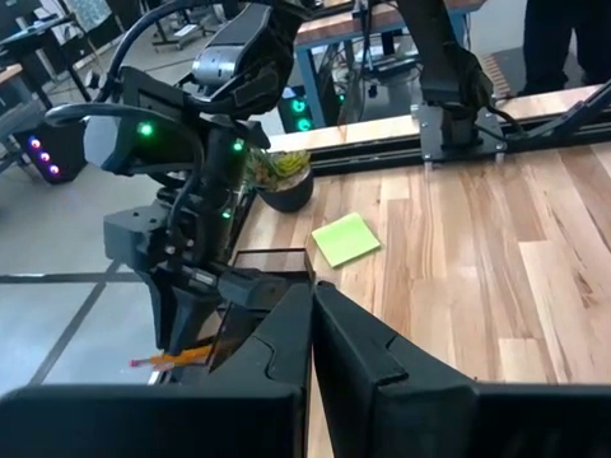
**Of the point at (80, 213) and the point at (180, 239), which sits deeper in the scene?**
the point at (80, 213)

**the camera and the point at (185, 166) less than 70 centimetres apart? Yes or no?**
yes

**Which one is more in the foreground, the point at (471, 187) or the point at (360, 295)?**
the point at (360, 295)

**Who's closer to the camera, the point at (540, 291) or the point at (491, 101)?**
the point at (540, 291)

